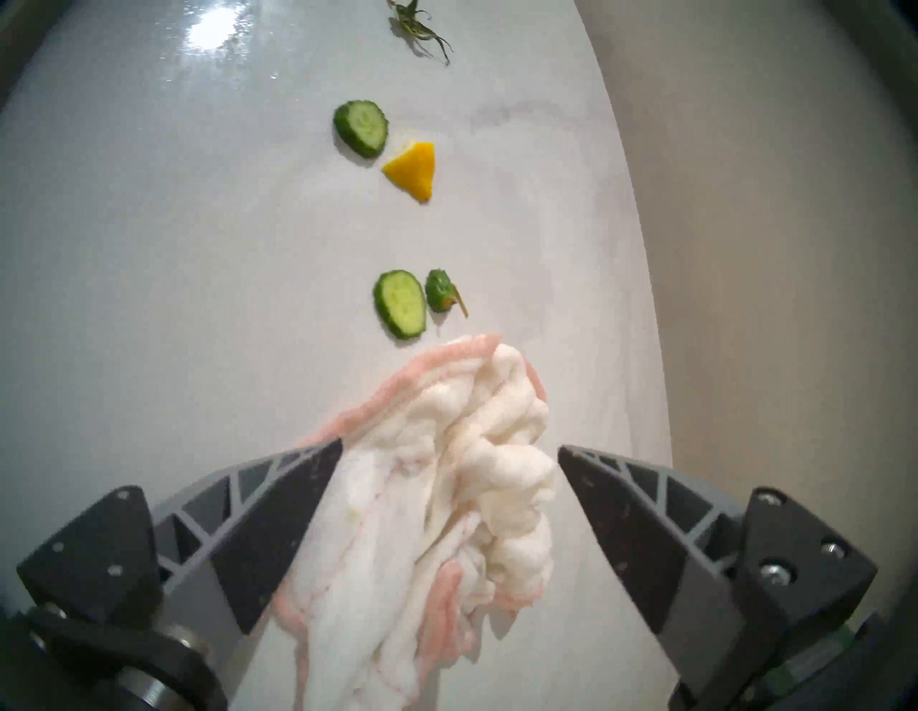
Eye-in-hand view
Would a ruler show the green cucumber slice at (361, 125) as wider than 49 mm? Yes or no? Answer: no
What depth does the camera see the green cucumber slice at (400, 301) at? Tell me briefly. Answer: Close to 149 mm.
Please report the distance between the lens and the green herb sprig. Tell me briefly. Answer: Estimated at 174 mm.
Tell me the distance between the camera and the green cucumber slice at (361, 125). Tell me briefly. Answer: 140 mm from the camera.
